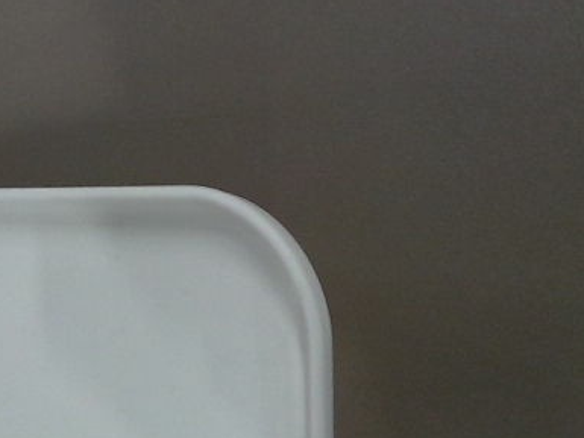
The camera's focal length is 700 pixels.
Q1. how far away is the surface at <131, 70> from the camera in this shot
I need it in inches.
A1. 10 in from the camera.

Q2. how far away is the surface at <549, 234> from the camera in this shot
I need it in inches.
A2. 9 in from the camera.

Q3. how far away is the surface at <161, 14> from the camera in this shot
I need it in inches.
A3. 10 in from the camera.

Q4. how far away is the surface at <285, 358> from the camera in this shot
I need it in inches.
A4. 8 in from the camera.

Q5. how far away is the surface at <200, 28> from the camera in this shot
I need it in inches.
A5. 10 in from the camera.

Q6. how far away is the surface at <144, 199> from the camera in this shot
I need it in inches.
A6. 8 in from the camera.

